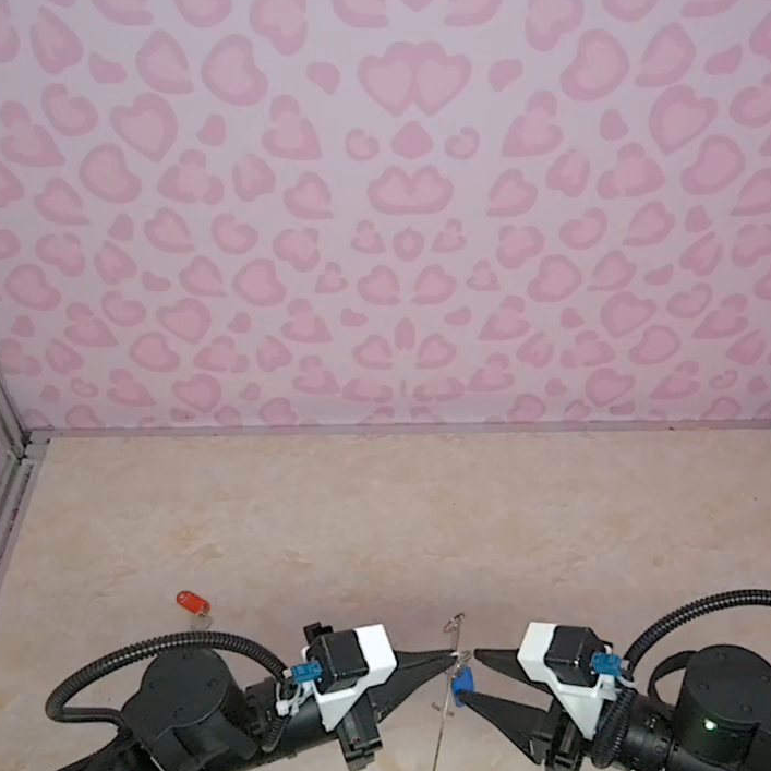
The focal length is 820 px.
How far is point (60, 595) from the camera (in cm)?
105.2
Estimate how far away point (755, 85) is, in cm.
88.5
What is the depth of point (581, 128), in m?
0.929
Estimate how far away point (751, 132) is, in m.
0.925
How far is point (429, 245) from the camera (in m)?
1.036
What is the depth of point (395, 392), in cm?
121.3
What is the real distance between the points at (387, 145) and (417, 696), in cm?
64.0
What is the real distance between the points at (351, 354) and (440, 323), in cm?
13.5
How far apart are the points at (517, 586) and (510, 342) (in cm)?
34.3
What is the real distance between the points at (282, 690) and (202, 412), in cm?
80.4
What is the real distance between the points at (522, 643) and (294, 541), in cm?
59.0
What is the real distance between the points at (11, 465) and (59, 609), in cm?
32.2
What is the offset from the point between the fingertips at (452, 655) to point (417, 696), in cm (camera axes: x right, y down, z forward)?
-2.5, 3.3, 1.1
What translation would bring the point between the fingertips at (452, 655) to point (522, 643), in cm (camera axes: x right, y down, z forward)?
4.1, -2.0, -6.2
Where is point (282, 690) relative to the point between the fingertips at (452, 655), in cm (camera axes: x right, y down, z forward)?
-11.7, 0.2, -10.3
